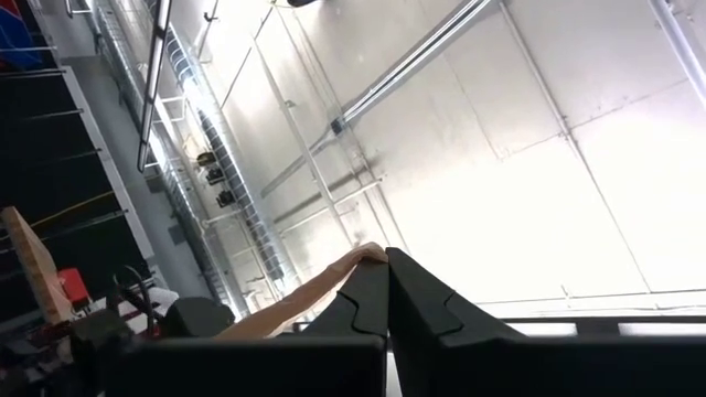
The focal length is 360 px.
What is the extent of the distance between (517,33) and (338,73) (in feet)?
4.702

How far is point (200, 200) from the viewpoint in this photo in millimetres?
5254

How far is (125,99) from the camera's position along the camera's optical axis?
5.101 meters

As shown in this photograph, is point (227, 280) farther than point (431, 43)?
Yes

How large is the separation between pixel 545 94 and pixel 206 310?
1.889m

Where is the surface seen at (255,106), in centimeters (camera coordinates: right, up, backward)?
(-111.0, 106.0, -396.5)

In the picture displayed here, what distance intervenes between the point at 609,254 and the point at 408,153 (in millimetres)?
1355

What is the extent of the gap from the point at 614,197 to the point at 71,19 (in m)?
6.482

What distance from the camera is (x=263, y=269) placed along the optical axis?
15.356 feet

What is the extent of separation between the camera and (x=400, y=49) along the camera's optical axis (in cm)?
232.5

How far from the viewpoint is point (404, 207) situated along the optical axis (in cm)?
281.8

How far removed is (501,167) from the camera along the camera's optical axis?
2097 millimetres

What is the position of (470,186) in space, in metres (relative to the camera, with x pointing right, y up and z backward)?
(0.744, 0.096, -2.308)

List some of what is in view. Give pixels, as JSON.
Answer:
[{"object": "thin pale strip", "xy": [325, 288]}]

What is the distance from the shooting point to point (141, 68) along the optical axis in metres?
4.677

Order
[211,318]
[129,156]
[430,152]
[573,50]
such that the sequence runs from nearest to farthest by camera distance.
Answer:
[211,318], [573,50], [430,152], [129,156]

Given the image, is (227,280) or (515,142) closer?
(515,142)

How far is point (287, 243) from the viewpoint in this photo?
4448mm
